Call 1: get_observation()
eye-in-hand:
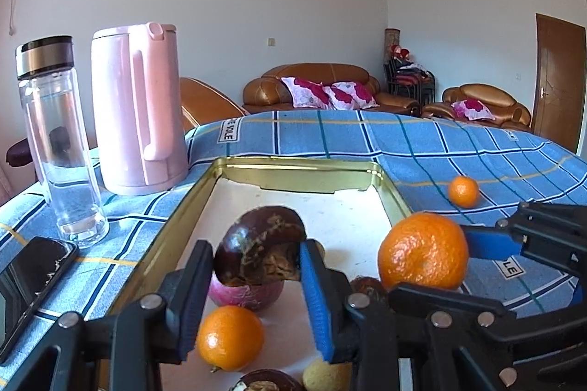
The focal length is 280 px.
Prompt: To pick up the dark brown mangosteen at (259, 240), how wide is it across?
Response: 34 millimetres

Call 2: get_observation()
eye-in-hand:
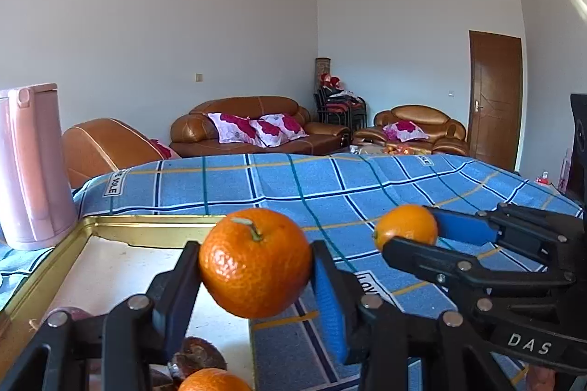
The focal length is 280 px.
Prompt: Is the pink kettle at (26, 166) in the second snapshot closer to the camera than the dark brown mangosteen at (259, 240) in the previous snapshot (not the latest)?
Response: nope

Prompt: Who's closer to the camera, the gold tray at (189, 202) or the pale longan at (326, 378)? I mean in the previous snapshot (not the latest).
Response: the pale longan

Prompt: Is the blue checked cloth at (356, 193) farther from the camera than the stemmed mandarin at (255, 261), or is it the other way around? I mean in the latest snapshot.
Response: the blue checked cloth

